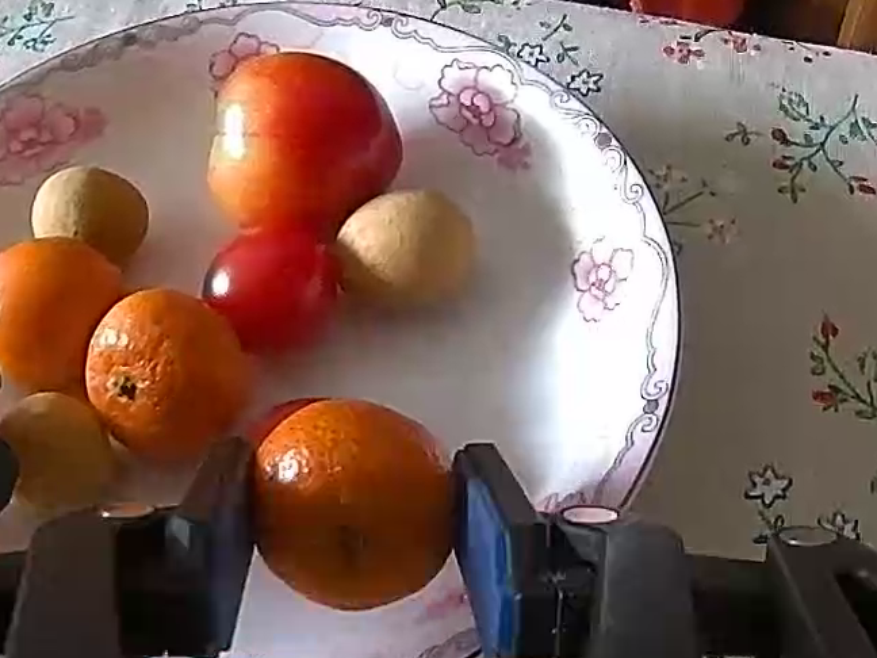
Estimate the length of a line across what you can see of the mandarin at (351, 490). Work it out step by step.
Real size ≈ 2.9 cm
Endpoints: (351, 398), (351, 611)
Apparent size = 611 − 398 = 213 px
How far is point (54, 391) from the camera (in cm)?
19.5
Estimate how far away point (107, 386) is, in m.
0.185
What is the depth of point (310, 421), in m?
0.133
